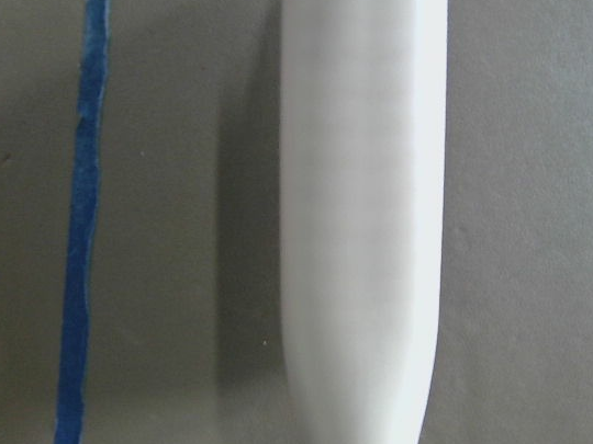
Operator: how far away is the surface at <129, 214> from the camera in this shot
I need it in cm.
Robot: 18.7 centimeters
Operator: Work out how far the surface at <129, 214> is from the surface at <338, 439>. I need it in cm.
Robot: 11.9 centimeters
Operator: which is deeper the surface at <591, 442> or the surface at <378, 305>
Robot: The surface at <591, 442>
Operator: Which sits further from the lens, the surface at <157, 137> or the surface at <328, 55>?
Robot: The surface at <157, 137>
